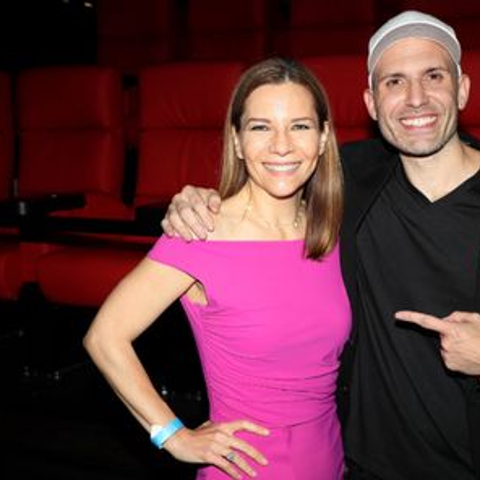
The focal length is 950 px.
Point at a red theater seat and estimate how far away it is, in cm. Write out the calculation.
Position in the image: (158, 172)
Edge pixels: (70, 302), (222, 62)
Span in pixels = √((222 − 70)² + (302 − 62)²) = 284 px
Real span ≈ 100.0 cm
Depth = focal length × real span / span in pixels = 950 × 100.0 / 284 = 334.5 cm
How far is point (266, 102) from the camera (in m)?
1.640
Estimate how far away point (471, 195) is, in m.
1.678
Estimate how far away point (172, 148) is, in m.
3.387
